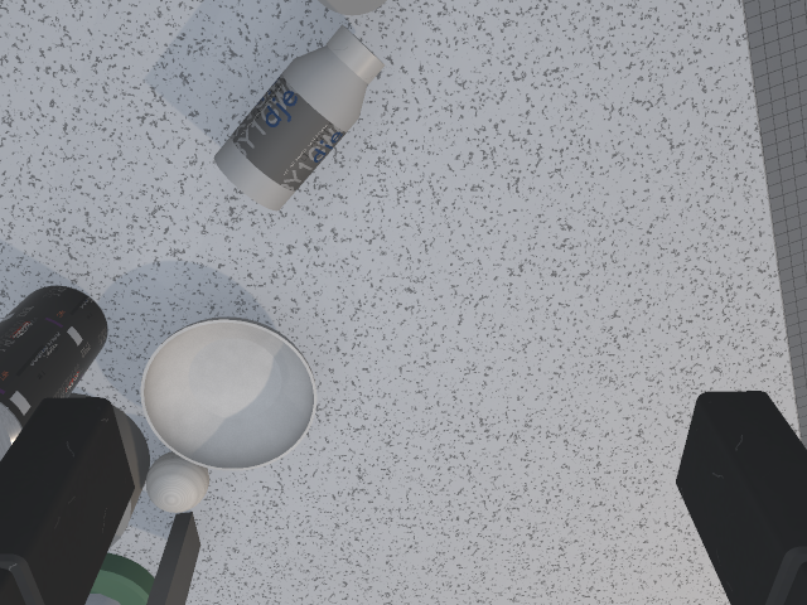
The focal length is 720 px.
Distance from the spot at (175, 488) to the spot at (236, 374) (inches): 3
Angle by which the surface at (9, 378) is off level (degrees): 90
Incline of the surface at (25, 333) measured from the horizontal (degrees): 90
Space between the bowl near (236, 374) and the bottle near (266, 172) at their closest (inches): 3
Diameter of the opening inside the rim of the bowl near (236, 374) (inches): 4
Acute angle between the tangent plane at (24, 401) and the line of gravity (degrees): 0
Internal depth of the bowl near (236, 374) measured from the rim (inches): 1
